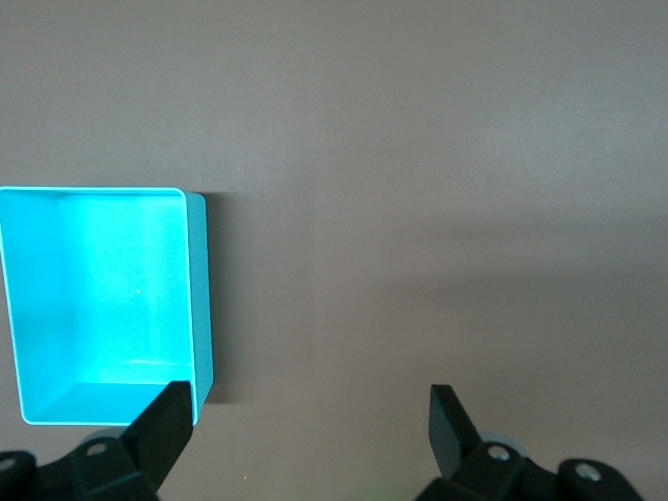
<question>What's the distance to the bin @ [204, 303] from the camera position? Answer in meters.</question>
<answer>0.592 m</answer>
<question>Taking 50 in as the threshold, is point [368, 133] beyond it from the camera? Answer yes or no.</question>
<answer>no</answer>
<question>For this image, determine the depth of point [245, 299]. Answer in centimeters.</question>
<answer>61.8 cm</answer>
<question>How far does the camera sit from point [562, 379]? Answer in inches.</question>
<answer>24.9 in</answer>
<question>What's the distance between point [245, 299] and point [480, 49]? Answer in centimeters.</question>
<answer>49.1 cm</answer>
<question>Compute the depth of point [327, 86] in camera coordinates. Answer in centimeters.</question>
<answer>56.5 cm</answer>
